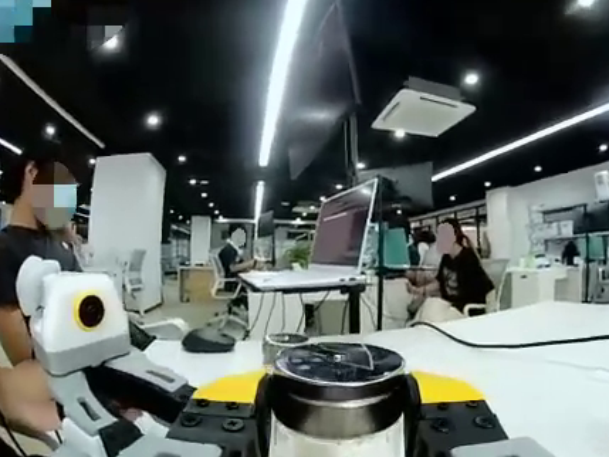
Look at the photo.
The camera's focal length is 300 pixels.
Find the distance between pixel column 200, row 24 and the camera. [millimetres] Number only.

2177

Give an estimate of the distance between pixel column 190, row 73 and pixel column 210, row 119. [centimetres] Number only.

106.8

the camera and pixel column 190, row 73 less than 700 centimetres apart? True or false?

true

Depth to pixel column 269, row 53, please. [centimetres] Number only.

266.6

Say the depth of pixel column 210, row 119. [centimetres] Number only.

394.1

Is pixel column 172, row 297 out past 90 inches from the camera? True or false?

true

